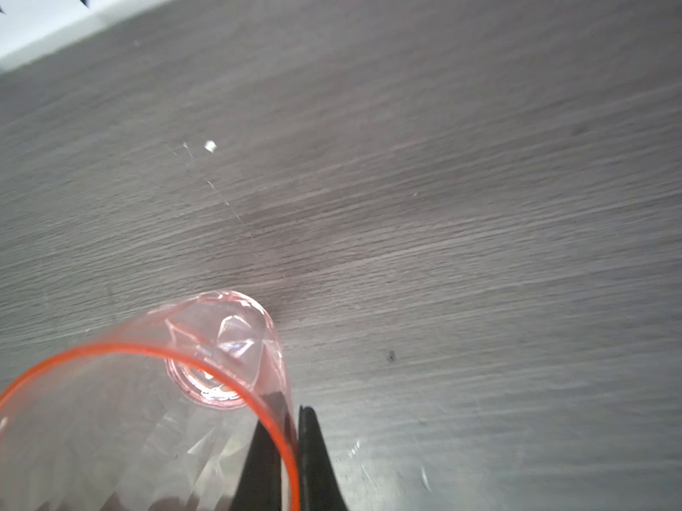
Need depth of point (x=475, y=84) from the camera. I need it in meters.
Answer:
0.181
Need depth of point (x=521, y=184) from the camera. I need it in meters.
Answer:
0.179
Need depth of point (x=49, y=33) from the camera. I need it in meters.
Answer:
0.220
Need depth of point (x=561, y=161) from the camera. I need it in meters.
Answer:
0.178
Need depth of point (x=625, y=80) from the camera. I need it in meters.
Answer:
0.177
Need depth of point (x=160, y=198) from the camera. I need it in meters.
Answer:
0.193
